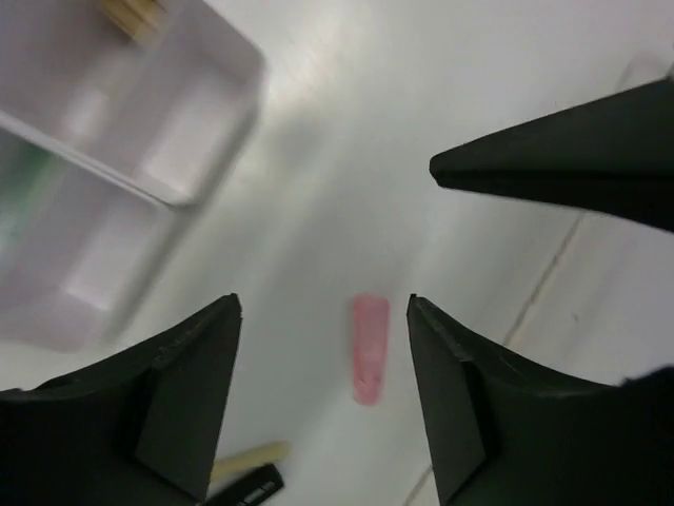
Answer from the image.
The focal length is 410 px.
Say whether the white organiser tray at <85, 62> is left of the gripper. Yes.
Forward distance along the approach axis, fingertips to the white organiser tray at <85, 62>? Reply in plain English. It's 0.166 meters.
